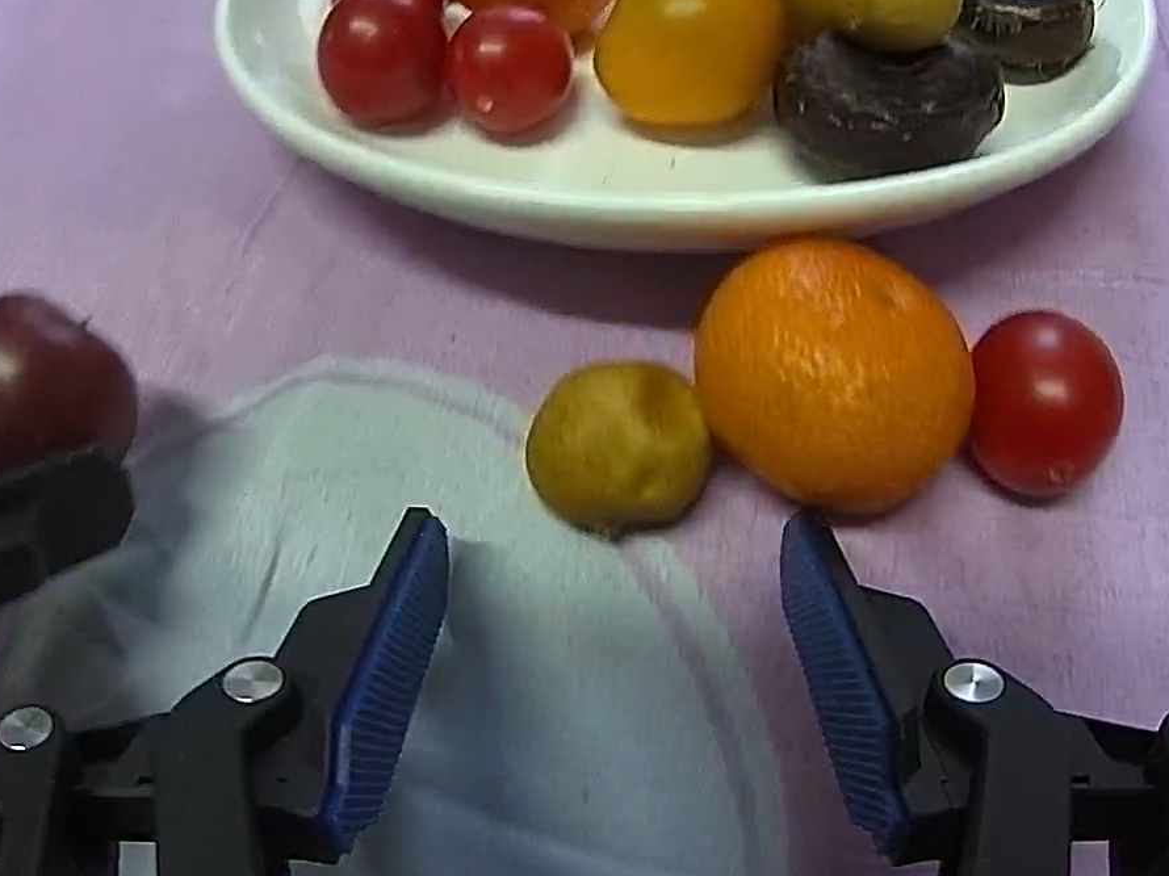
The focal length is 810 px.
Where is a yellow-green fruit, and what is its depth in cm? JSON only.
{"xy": [615, 449], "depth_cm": 11.6}
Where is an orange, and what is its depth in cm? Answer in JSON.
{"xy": [834, 378], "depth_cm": 10.8}
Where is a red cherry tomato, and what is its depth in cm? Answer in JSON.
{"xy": [1046, 420], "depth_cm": 11.1}
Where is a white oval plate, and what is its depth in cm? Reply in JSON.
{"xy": [432, 171], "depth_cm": 13.1}
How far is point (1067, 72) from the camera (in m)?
0.170
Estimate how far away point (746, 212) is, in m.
0.121
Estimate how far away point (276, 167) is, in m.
0.192
